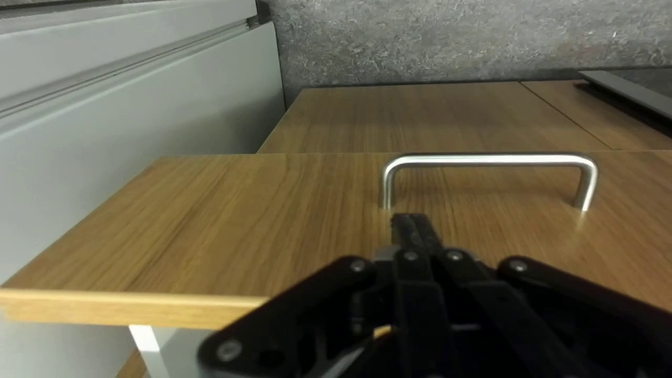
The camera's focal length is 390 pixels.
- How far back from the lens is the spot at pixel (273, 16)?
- The depth is 86.9 centimeters.
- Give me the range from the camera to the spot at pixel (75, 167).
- That's 31.1 centimeters.
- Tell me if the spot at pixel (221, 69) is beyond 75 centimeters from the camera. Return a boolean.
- false
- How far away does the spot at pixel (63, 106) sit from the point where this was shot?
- About 30.4 centimeters from the camera.
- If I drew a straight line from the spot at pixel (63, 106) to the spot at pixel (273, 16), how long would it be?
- Around 65.6 centimeters, point to point.
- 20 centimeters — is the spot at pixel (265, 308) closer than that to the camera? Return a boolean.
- true
